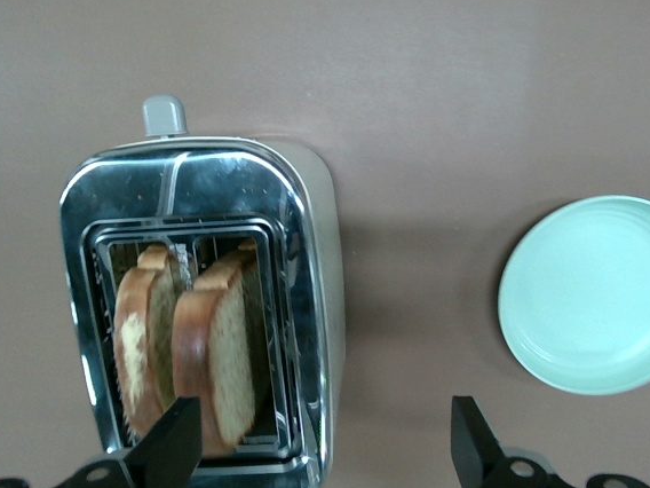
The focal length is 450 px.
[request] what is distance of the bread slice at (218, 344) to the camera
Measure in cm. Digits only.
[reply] 23.3
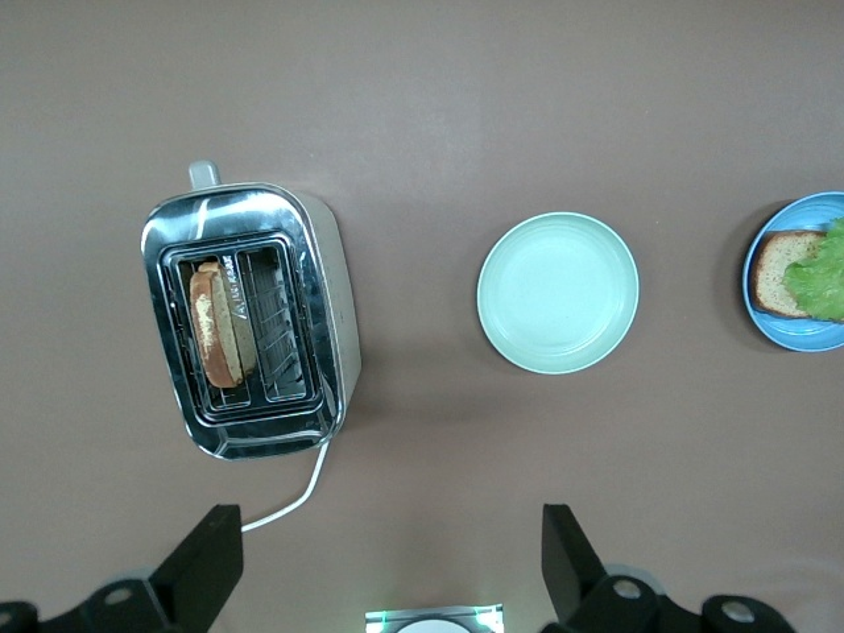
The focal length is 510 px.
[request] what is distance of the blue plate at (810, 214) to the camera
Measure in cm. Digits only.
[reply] 62.4
